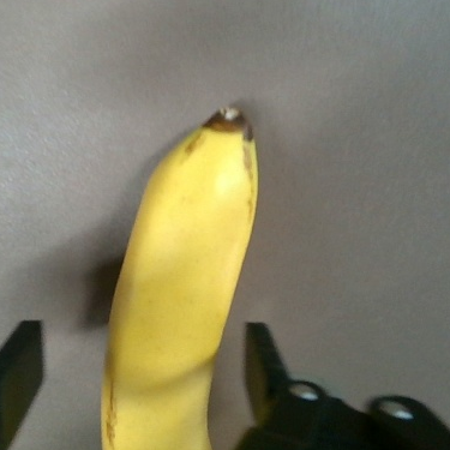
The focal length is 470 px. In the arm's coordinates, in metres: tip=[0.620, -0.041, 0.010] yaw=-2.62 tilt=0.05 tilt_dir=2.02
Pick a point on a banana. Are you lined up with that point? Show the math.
Banana: at (185, 253)
Spot straight below the gripper: (142, 356)
Offset right in the picture ≈ 0.015 m
Offset up in the picture ≈ 0.044 m
Picture right, in the arm's axes = (cos(yaw), sin(yaw)) = (cos(-2.62), sin(-2.62)) = (-0.867, -0.498)
Picture up, in the arm's axes = (-sin(yaw), cos(yaw)) = (0.498, -0.867)
Move = offset right · picture right + offset up · picture up = 0.015 · (-0.867, -0.498) + 0.044 · (0.498, -0.867) = (0.009, -0.046) m
New position = tip + move = (0.620, -0.041) + (0.009, -0.046) = (0.629, -0.087) m
Length of the move = √(0.009² + (-0.046)²) = 0.047 m
Lined up (within 0.02 m)? 0.047 ≥ 0.02, so no
